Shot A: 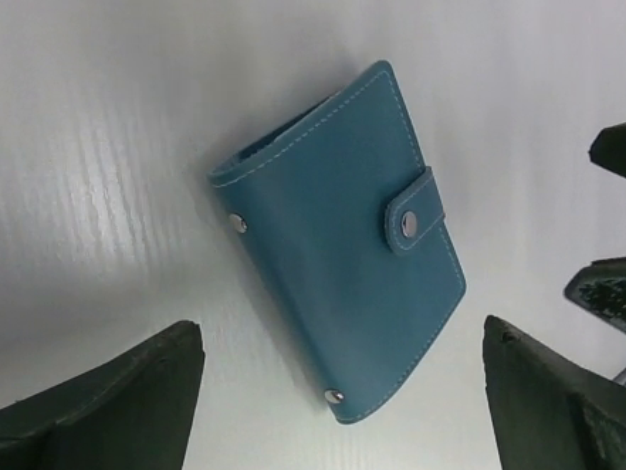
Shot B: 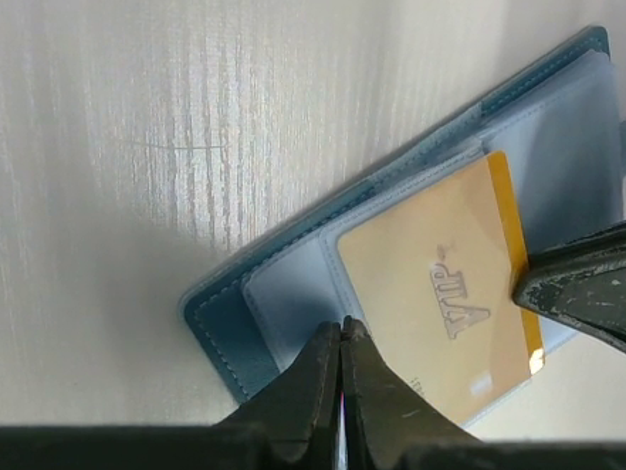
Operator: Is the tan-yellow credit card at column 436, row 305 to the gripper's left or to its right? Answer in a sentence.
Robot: I'd say right.
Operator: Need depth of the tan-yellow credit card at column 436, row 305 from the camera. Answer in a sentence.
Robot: I'd estimate 6.5 in.
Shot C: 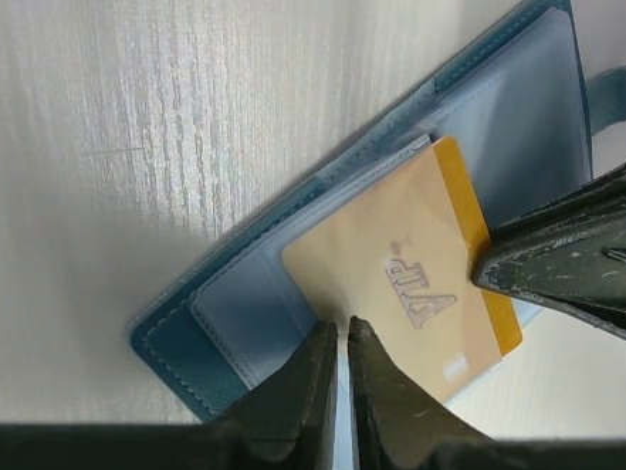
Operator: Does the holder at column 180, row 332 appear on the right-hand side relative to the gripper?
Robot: no
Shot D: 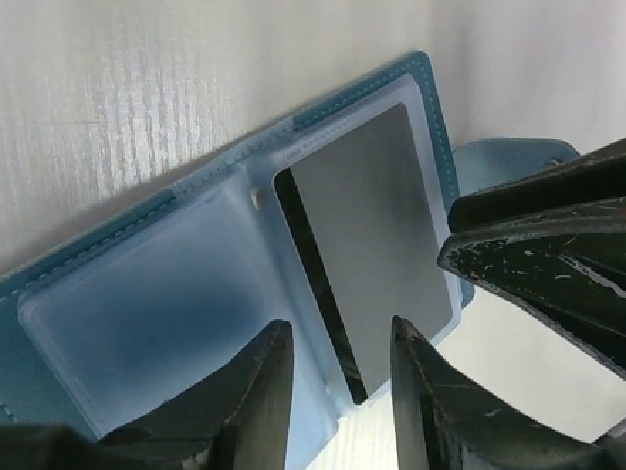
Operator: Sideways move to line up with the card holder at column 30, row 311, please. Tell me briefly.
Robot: 2.6 in left.
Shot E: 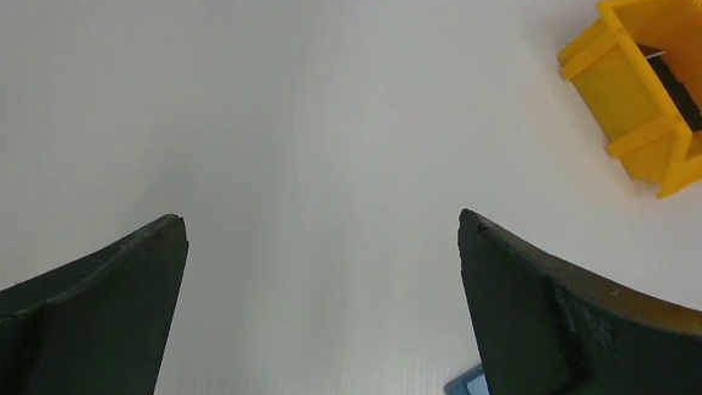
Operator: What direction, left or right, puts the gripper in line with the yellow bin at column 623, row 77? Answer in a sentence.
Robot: It's right for the yellow bin at column 623, row 77.
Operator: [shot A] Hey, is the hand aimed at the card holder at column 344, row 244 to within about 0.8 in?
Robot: yes
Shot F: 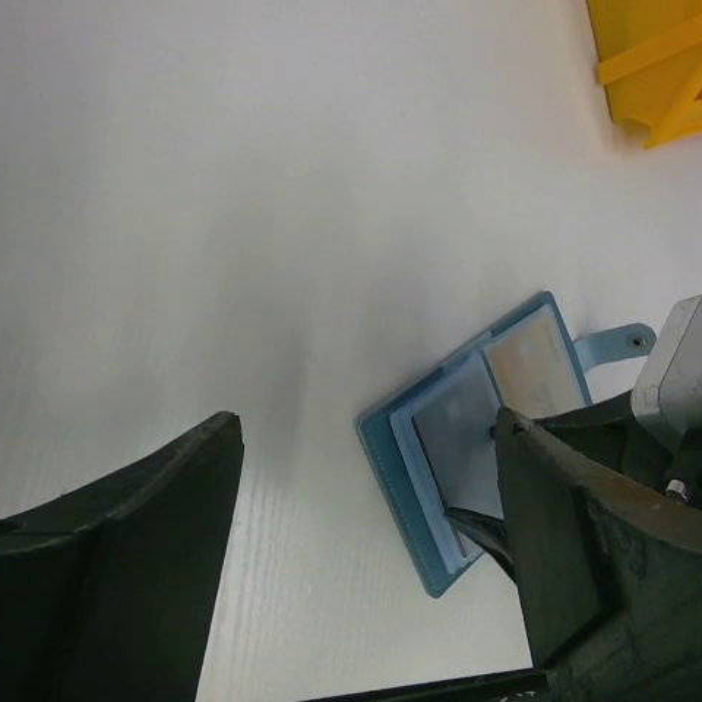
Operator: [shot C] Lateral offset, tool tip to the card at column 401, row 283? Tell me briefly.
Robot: Estimate: 0.7 in right.
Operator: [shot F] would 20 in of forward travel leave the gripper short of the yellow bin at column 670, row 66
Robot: no
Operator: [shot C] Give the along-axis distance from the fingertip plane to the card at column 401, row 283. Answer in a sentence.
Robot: It's 0.5 in.
